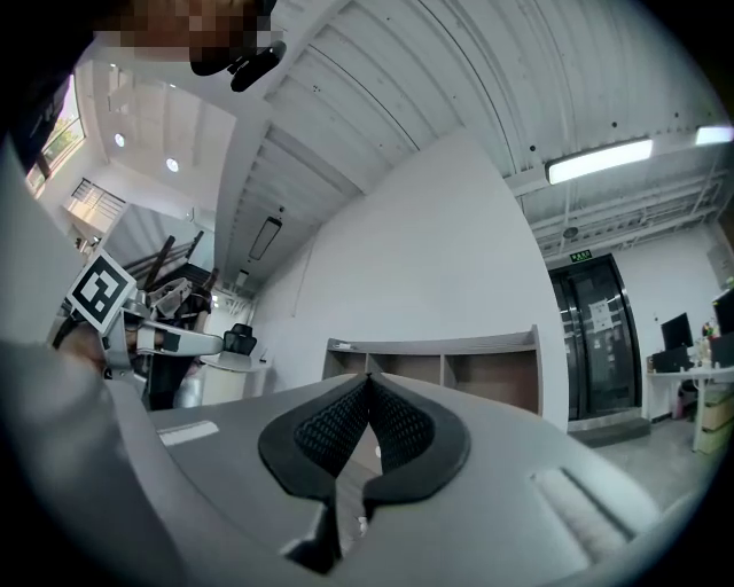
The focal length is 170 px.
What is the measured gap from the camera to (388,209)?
1.199 meters

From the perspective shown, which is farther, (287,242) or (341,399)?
(287,242)

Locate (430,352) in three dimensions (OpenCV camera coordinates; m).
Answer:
(0.183, 0.188, 0.486)

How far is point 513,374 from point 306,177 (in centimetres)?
219.7

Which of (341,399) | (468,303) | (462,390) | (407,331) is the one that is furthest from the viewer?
(407,331)

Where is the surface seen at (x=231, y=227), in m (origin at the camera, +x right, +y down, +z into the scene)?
(-2.227, -1.004, 2.256)

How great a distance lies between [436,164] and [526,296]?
1.065m

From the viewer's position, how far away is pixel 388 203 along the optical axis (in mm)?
1232

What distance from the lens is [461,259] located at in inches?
25.90

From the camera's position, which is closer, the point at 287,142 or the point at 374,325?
the point at 374,325

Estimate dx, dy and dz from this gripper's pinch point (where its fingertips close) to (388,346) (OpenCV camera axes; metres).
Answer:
(0.091, 0.201, 0.640)

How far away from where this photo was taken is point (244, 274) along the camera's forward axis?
137.51 inches

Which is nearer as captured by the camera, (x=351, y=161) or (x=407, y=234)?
(x=407, y=234)

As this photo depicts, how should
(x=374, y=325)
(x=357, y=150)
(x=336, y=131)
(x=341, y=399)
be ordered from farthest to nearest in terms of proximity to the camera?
(x=357, y=150) > (x=336, y=131) > (x=374, y=325) > (x=341, y=399)

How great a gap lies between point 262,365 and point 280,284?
1.555m

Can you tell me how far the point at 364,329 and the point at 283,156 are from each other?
1822 millimetres

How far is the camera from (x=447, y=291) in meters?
0.654

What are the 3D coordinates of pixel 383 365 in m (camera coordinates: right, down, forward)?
(0.060, 0.318, 0.693)

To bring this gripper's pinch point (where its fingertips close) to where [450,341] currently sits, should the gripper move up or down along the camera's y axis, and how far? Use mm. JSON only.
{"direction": "down", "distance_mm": 130}

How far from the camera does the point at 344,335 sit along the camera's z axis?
3.305 ft

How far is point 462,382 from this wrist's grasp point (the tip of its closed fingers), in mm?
549

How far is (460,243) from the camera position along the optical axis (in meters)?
0.685

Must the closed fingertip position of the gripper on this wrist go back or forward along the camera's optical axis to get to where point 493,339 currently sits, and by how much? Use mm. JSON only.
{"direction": "forward", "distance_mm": 361}

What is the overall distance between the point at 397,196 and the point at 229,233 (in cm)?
284.3

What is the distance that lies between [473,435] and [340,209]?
2226 millimetres

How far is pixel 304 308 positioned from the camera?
1.573m

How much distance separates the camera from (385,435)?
0.084 meters
